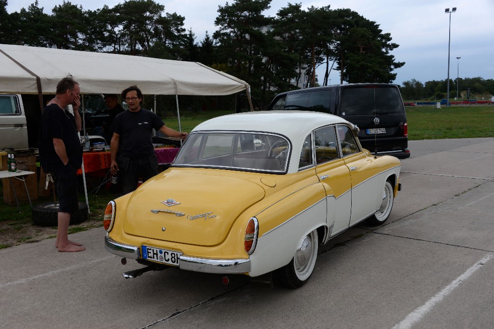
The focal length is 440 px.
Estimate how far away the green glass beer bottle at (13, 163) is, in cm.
698.0
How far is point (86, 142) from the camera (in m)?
9.62
